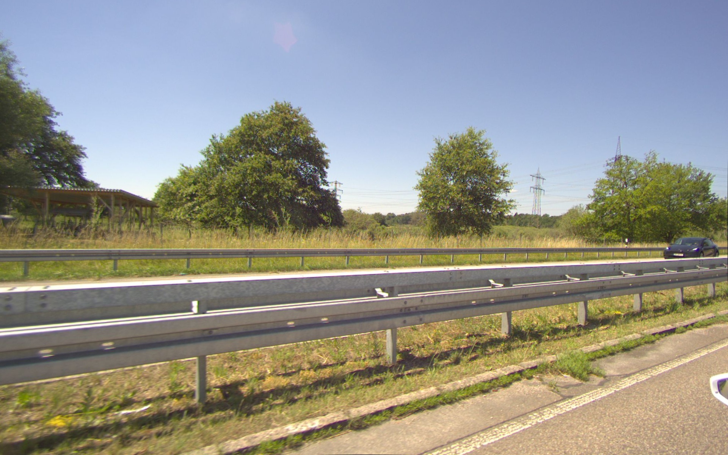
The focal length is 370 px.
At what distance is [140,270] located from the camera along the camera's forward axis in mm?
11107

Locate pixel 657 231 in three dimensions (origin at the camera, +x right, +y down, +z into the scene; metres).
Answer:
(44.38, 0.22, 57.03)

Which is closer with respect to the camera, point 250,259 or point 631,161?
point 250,259

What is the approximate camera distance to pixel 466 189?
3523 cm

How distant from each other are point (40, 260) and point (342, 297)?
12.0 m

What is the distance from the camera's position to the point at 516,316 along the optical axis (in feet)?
20.4

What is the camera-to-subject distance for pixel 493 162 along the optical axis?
32355 millimetres

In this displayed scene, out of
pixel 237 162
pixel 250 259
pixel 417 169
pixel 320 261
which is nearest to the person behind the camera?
pixel 250 259

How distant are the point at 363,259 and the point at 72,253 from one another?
33.6 feet

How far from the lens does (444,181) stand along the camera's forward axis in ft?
96.8

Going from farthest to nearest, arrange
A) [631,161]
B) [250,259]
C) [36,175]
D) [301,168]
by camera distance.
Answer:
[631,161]
[301,168]
[36,175]
[250,259]

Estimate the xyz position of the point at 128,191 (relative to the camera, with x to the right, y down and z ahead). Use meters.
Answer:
(-20.32, -3.15, 31.81)

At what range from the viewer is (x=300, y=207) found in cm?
3388

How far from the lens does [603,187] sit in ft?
170

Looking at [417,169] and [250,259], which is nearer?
[250,259]

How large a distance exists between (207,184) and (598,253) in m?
32.9

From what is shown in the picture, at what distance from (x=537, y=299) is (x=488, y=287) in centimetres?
67

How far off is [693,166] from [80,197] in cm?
7891

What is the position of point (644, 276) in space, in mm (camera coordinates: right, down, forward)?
(5102, 816, 6866)

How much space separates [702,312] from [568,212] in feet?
173

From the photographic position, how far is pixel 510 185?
3123cm

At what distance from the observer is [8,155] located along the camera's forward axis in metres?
20.0
